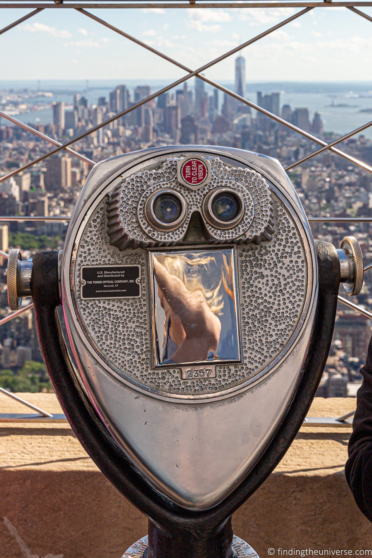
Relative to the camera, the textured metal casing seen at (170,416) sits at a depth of 0.939 meters.
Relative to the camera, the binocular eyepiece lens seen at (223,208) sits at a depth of 0.963 meters.
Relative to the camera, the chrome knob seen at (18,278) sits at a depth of 0.989 meters.
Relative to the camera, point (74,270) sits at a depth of 0.955 meters.
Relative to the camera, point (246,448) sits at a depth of 0.955 meters.
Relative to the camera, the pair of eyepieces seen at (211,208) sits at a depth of 0.956 meters.
